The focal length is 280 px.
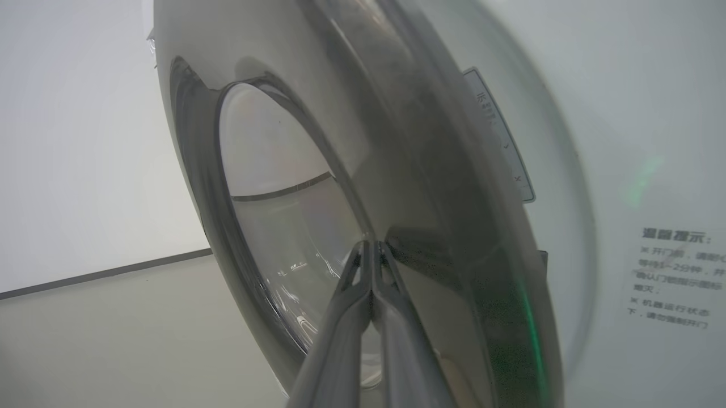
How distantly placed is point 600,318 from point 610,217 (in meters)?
0.056

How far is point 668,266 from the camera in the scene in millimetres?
103

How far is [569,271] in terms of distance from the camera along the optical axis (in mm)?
138

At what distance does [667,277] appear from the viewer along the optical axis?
10.4 cm

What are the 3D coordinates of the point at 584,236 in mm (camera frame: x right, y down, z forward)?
(110, 5, 135)

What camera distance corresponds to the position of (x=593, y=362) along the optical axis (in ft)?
0.482

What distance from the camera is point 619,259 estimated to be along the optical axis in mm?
121

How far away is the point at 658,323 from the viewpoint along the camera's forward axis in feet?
0.379

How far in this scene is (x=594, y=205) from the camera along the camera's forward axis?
12.7 centimetres

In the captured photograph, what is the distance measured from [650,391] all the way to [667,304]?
0.189 ft

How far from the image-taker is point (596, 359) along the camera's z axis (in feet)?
0.477

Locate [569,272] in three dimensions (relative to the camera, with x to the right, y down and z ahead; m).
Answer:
(0.106, 0.023, 0.139)

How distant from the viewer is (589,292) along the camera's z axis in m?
0.140

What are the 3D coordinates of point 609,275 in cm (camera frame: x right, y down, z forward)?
(11.9, 2.3, 12.9)
